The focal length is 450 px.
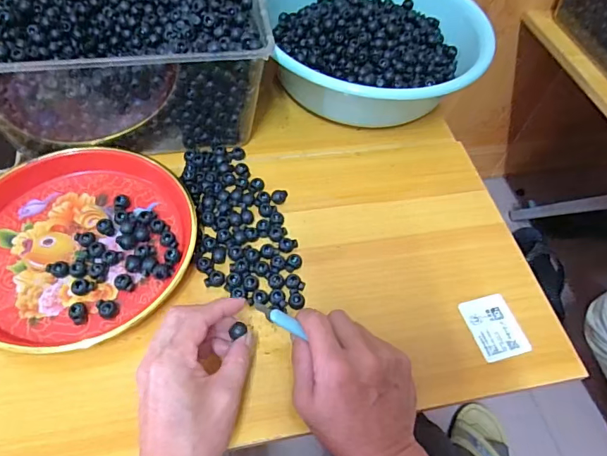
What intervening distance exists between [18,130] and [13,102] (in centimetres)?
4.1

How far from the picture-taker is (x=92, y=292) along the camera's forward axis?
0.407m

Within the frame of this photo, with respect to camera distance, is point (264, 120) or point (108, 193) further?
point (264, 120)

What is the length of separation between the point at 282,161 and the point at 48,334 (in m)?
0.292

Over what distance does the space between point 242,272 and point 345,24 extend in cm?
31.4

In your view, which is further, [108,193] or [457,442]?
[457,442]

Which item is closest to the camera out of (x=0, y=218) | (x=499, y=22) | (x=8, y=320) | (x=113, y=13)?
(x=8, y=320)

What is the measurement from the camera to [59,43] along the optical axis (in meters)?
0.461

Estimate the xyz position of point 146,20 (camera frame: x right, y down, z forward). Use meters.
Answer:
(-0.177, -0.233, 0.491)

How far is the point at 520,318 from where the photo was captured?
0.443 m

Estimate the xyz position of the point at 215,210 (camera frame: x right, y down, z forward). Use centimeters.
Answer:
(-9.2, -1.8, 46.2)

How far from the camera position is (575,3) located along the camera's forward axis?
25.35 inches

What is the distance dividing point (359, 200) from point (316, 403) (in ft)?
0.768

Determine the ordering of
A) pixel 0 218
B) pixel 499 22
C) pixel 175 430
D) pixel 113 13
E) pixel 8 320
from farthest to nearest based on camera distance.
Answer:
pixel 499 22
pixel 113 13
pixel 0 218
pixel 8 320
pixel 175 430

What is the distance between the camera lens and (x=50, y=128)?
437 mm

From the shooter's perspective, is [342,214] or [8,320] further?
[342,214]

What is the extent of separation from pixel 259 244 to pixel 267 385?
0.439ft

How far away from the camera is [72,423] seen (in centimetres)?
36.2

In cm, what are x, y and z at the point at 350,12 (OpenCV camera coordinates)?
(5.5, -25.5, 51.9)

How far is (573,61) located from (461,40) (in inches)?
8.51

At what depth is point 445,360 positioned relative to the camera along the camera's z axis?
41.7 centimetres

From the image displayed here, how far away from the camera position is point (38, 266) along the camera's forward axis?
1.368 ft

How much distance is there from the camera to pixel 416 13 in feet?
1.949
